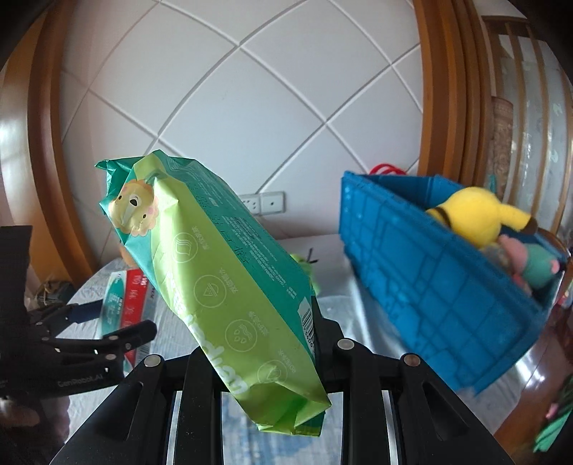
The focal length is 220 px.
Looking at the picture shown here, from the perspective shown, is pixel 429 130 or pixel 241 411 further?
pixel 429 130

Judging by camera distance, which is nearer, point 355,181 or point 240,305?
point 240,305

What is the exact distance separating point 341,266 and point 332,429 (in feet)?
1.640

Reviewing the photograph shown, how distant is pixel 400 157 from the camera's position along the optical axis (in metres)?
0.816

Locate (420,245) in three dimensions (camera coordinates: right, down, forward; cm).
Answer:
(22.8, 0.1, 31.4)

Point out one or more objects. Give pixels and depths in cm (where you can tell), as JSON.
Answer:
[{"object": "yellow plush", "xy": [473, 215]}, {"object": "blue crate", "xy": [430, 286], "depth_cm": 29.6}]

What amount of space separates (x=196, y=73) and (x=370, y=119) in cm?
66.0

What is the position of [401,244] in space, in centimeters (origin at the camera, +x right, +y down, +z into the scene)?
(21.9, -0.1, 36.5)

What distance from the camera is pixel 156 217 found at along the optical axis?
69 mm

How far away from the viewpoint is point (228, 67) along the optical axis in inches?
21.37

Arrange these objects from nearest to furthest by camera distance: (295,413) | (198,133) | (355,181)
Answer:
1. (295,413)
2. (355,181)
3. (198,133)

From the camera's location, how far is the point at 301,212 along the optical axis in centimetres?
86.6

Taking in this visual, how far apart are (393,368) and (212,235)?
80 mm

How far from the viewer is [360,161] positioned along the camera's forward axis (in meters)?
0.802

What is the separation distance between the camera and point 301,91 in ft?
2.073

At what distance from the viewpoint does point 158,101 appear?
1.798ft

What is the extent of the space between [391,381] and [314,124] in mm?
804

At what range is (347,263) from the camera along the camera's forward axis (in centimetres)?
69.9
